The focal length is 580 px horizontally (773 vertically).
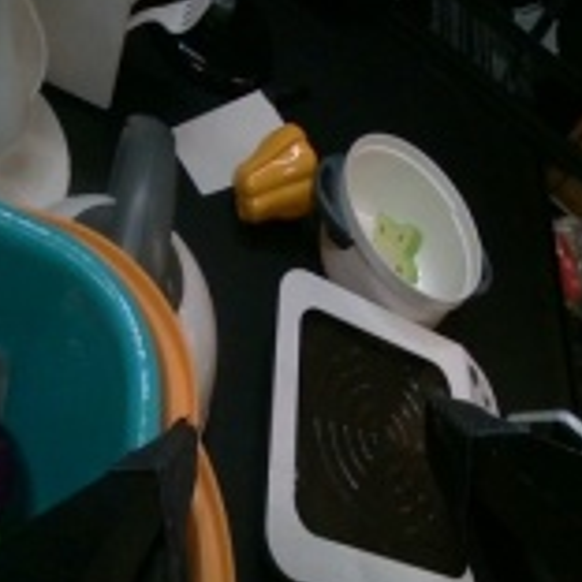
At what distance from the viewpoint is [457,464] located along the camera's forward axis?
126 millimetres

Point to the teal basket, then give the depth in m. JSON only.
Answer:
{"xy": [76, 367], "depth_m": 0.194}

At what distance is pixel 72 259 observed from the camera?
18.6cm

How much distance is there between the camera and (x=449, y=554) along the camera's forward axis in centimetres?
34.1

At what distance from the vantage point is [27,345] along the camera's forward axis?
19.9 cm

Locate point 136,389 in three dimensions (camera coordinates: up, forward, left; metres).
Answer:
(-0.023, 0.176, 0.047)

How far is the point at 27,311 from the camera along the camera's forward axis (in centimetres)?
19.4

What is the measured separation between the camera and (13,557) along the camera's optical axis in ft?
0.278

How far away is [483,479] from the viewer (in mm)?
113

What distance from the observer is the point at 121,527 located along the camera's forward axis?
9.4cm

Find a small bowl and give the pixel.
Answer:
[401, 221]
